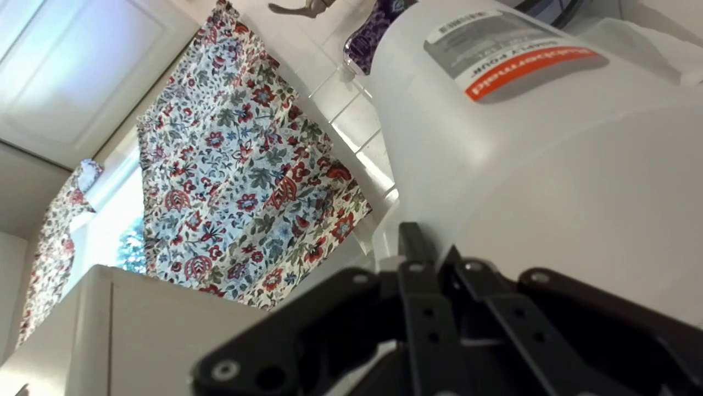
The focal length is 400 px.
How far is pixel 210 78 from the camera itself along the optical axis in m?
1.060

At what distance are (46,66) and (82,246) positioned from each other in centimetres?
90.6

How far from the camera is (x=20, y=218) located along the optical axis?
1733mm

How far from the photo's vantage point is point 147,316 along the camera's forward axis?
0.335 meters

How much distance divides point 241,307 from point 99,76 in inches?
68.44

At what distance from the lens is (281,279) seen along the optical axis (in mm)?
588

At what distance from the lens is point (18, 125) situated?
172.5 centimetres

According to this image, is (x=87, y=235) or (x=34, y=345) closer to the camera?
(x=34, y=345)

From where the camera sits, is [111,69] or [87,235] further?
[111,69]

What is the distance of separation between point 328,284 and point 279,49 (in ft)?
3.428

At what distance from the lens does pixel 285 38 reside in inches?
41.59

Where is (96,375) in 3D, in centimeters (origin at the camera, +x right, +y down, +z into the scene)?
(-17.4, 12.0, 27.3)

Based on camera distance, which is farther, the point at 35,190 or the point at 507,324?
the point at 35,190

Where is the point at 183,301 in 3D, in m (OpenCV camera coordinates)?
(-0.159, 0.096, 0.376)

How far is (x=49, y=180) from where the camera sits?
168.7 centimetres

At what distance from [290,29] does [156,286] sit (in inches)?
34.21

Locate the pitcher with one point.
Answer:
(527, 159)

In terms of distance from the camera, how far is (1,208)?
1696mm
